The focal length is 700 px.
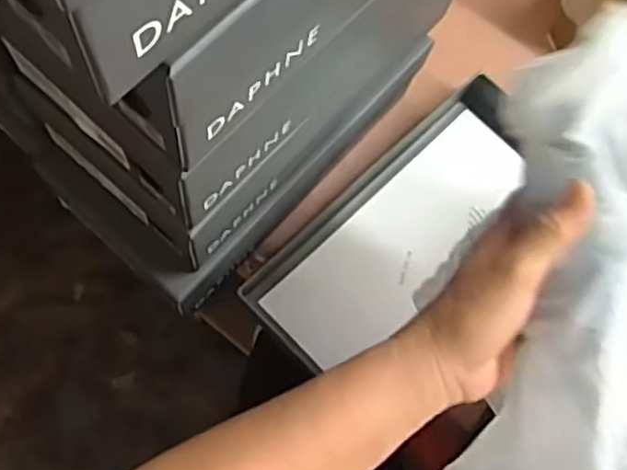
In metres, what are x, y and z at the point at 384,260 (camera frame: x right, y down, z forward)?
(0.060, 0.022, 0.633)

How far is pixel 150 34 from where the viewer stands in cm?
20.2

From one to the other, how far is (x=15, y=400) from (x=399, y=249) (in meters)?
0.861

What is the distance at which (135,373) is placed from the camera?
1202mm

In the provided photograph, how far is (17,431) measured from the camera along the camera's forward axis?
46.24 inches

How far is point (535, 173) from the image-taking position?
40.0 cm

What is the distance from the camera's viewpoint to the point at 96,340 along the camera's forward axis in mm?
1208

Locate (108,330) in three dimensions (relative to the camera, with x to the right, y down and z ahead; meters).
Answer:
(-0.369, 0.170, 1.212)

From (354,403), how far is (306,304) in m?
0.256

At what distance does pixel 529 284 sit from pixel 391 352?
0.253 feet

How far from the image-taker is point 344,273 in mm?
638

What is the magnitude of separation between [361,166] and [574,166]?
0.922 feet

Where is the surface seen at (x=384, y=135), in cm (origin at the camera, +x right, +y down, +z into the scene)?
(6.2, -9.2, 64.9)

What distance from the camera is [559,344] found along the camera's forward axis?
37.9 cm

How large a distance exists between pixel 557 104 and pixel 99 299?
1.007 metres

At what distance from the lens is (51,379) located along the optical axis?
1195mm

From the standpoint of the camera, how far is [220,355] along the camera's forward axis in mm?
1235
